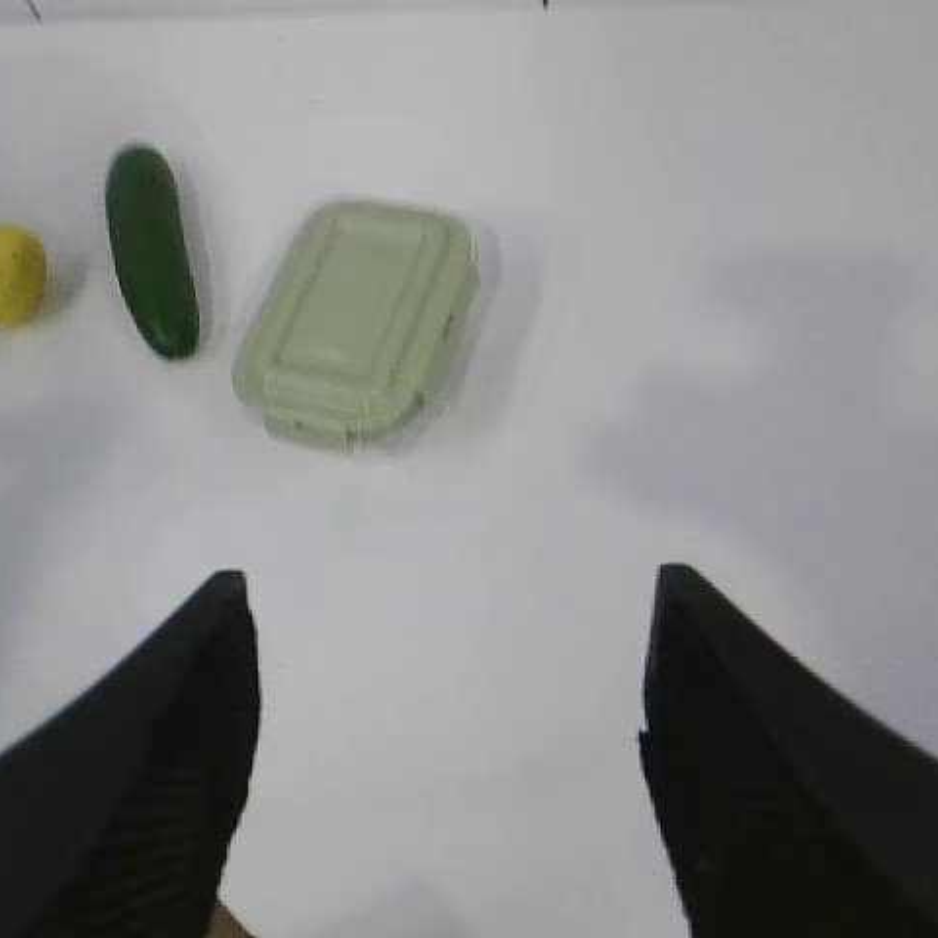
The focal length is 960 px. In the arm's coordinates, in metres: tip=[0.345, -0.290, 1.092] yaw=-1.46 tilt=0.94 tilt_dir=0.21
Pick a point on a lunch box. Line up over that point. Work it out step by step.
Lunch box: at (356, 323)
Spot straight below the gripper: (536, 871)
Gap right in the picture ≈ -0.074 m
Gap up in the picture ≈ 0.254 m
Picture right, in the arm's axes = (cos(yaw), sin(yaw)) = (cos(-1.46), sin(-1.46)) = (0.111, -0.994)
Picture up, in the arm's axes = (-sin(yaw), cos(yaw)) = (0.994, 0.111)
Move = gap right * picture right + gap up * picture up = -0.074 * (0.111, -0.994) + 0.254 * (0.994, 0.111) = (0.244, 0.102) m
Goal = tip + move = (0.345, -0.290) + (0.244, 0.102) = (0.589, -0.188) m
Length of the move = sqrt(0.244^2 + 0.102^2) = 0.264 m
Lined up already (within 0.02 m)? 0.264 >= 0.02, so no
